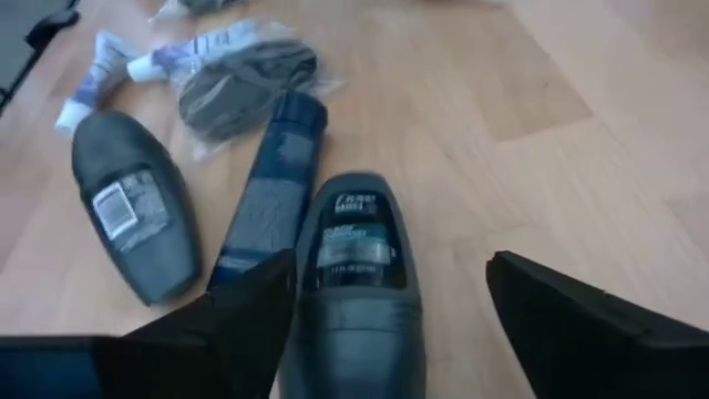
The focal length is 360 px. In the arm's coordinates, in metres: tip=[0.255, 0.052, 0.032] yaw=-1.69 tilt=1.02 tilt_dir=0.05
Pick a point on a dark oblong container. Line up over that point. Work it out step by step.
Dark oblong container: at (360, 276)
Where the gripper would land: (396, 274)
Offset right in the picture ≈ -0.011 m
Offset up in the picture ≈ 0.000 m
Picture right, in the arm's axes = (cos(yaw), sin(yaw)) = (cos(-1.69), sin(-1.69)) = (-0.119, -0.993)
Picture up, in the arm's axes = (-sin(yaw), cos(yaw)) = (0.993, -0.119)
Move = offset right × picture right + offset up × picture up = -0.011 × (-0.119, -0.993) + 0.000 × (0.993, -0.119) = (0.001, 0.011) m
Goal = tip + move = (0.255, 0.052) + (0.001, 0.011) = (0.256, 0.063) m
Length of the move = √(0.001² + 0.011²) = 0.011 m
Lined up already (within 0.02 m)? 0.011 < 0.02, so yes
